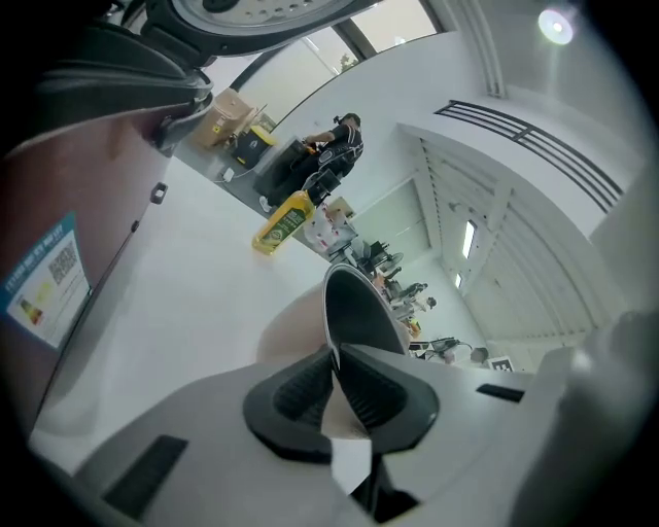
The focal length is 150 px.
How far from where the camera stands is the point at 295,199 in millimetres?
255

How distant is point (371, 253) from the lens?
4076mm

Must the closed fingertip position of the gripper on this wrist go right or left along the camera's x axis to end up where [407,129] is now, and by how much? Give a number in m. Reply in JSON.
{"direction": "right", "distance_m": 1.243}

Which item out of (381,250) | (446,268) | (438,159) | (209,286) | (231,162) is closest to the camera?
(209,286)

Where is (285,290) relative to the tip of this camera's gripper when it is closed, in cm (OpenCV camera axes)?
(-10.3, -0.5, 19.2)

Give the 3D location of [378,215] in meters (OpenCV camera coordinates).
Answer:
(1.122, -1.266, 3.655)

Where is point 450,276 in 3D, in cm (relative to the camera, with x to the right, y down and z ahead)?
(428.9, 35.6, 488.3)

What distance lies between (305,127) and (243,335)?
2.918 meters

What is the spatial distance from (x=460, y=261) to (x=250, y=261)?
513.4 cm

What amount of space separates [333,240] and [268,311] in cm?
257.3

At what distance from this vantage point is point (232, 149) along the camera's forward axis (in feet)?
5.588

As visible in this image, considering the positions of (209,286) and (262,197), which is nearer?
(209,286)

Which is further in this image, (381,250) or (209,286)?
(381,250)

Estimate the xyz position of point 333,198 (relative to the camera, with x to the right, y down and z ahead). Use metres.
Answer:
(0.001, -1.416, 3.043)

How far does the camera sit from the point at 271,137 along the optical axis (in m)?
1.885

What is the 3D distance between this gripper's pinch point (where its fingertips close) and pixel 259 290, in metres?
0.189

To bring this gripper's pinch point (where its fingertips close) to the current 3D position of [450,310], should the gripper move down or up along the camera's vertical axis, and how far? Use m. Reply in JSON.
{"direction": "down", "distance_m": 1.464}

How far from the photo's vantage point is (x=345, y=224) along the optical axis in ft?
9.771

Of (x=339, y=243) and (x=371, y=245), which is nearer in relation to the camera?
(x=339, y=243)

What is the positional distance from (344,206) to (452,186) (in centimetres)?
221.2

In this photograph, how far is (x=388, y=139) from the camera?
2.263 meters

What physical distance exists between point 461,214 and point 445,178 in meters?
0.809

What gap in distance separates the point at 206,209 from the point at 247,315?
21.1cm

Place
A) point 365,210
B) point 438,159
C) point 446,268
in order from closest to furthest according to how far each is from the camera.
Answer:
point 438,159 → point 365,210 → point 446,268

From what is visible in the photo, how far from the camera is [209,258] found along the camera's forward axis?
0.638 ft

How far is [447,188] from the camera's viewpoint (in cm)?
254.3

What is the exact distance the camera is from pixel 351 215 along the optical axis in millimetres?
3416
